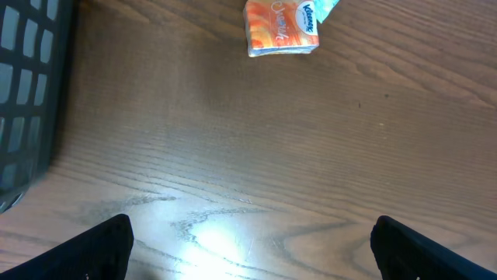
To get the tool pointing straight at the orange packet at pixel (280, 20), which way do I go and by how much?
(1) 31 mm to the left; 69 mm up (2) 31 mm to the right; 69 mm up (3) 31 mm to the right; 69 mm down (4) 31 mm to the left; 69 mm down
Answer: 2
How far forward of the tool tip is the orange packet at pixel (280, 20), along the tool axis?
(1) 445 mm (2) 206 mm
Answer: 2
